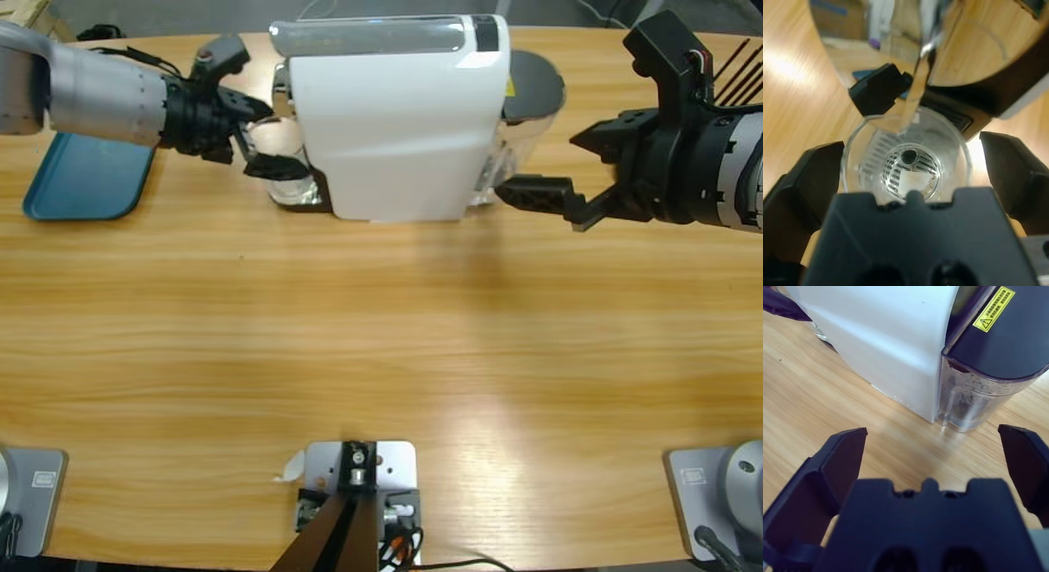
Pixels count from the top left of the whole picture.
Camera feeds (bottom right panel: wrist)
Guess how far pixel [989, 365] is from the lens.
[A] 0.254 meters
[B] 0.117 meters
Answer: B
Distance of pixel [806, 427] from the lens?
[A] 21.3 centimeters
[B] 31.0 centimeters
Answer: B
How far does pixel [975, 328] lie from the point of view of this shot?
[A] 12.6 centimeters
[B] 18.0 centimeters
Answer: A
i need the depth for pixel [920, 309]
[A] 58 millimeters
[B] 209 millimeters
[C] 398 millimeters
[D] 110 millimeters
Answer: D
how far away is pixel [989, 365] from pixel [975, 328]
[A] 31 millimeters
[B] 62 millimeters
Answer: A
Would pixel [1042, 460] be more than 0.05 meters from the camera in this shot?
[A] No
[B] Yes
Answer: B
